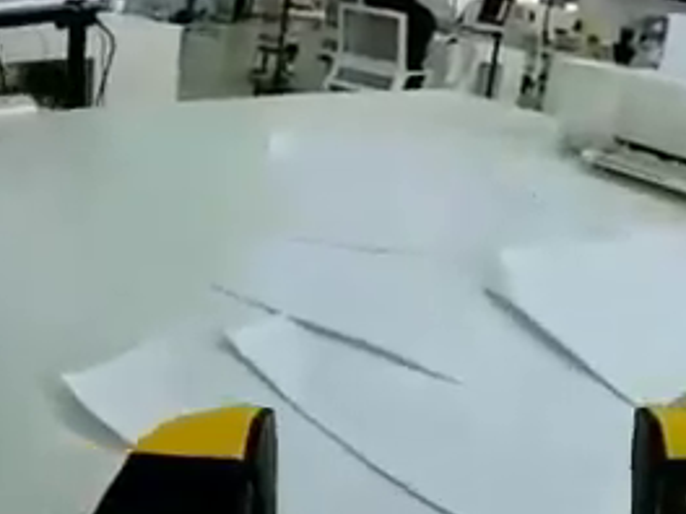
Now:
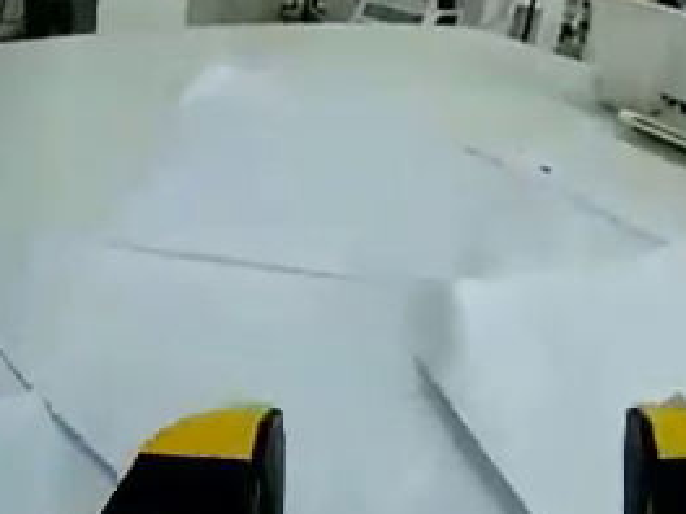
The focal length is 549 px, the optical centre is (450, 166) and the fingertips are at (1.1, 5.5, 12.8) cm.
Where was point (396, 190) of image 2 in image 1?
[408, 227]
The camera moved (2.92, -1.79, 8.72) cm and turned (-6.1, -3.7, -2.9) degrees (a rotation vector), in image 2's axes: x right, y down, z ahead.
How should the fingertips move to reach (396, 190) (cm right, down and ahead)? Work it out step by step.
In image 1: (408, 227)
Lens distortion: small
Without the rotation = (408, 227) rotated by (6.1, 3.7, 2.9) degrees = (442, 167)
Disparity in x = 442 - 396 = 46 px
Pixels from centre = 442 - 450 = -8 px
Depth = (focal length * move right - pixels from centre * move ahead) / disparity = (549 * 2.92 - (-8) * 8.72) / 46 = (1603.08 - (-69.76)) / 46 = 1672.84 / 46 = 36.4 cm
Right of the camera = (x - centre x) * depth / focal length = (396 - 450) * 36.4 / 549 = -3.6 cm
Down from the camera = (y - centre y) * depth / focal length = (190 - 166) * 36.4 / 549 = 1.6 cm
Offset = (right, down, depth) - fingertips = (-3.6, 1.6, 36.4) - (1.1, 5.5, 12.8) = (-4.7, -3.9, 23.6) cm
Between the fingers? no
